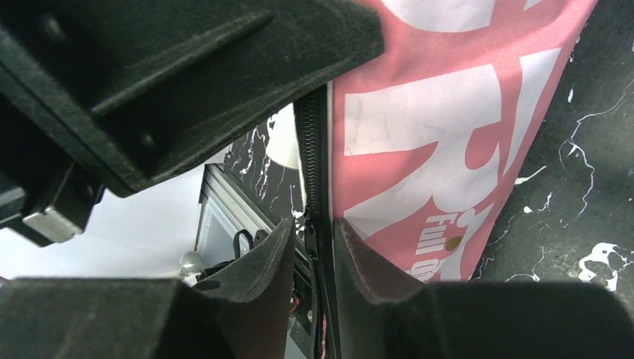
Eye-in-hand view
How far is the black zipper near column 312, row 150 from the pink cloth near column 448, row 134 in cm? 6.0 cm.
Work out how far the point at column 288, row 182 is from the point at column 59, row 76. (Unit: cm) 44.1 cm.
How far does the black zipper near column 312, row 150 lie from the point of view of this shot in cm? 11.8 cm.
